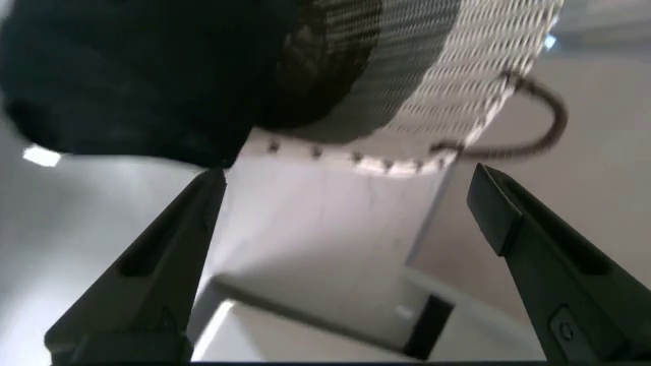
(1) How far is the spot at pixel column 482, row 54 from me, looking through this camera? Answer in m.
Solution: 0.412 m.
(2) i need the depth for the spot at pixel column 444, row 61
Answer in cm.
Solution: 45.6 cm.
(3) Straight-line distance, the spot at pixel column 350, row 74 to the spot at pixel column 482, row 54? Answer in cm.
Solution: 24.8 cm.
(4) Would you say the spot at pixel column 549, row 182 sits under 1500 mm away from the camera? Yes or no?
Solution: Yes.
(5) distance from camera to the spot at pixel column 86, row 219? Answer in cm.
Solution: 53.6 cm.
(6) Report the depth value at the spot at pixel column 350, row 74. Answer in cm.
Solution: 60.6 cm.
